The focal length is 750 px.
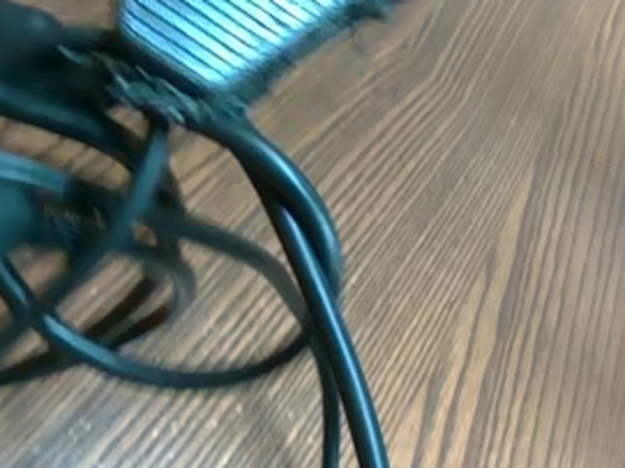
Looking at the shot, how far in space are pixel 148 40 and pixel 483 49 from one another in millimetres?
324

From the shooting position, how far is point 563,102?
425 mm

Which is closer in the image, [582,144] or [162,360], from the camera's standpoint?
[162,360]

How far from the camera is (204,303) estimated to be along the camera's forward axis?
0.236m

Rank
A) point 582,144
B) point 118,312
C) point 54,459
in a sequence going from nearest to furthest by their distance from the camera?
1. point 54,459
2. point 118,312
3. point 582,144

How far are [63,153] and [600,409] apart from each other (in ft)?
0.821

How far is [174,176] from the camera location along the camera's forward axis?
0.247 metres

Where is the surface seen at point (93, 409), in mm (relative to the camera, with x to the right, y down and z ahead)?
(-57, 47, 203)

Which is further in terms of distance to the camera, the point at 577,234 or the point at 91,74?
the point at 577,234

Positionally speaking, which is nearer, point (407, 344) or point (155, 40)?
point (155, 40)

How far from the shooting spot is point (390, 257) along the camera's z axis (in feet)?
0.954

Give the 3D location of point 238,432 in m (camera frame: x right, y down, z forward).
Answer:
(-0.021, 0.059, 0.224)

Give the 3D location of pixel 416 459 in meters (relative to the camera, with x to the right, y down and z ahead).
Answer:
(0.037, 0.079, 0.257)

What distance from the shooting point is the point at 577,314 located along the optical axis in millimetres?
348

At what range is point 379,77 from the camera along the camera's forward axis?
333mm

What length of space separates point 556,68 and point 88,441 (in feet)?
1.146

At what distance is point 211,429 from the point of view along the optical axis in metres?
0.219

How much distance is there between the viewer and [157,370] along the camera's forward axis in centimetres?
21.7

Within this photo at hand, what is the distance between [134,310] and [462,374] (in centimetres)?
13.1

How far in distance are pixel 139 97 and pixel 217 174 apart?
156 millimetres

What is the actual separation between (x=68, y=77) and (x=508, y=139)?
30.2 centimetres

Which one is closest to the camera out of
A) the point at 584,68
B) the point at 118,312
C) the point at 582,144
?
the point at 118,312

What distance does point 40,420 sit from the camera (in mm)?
195
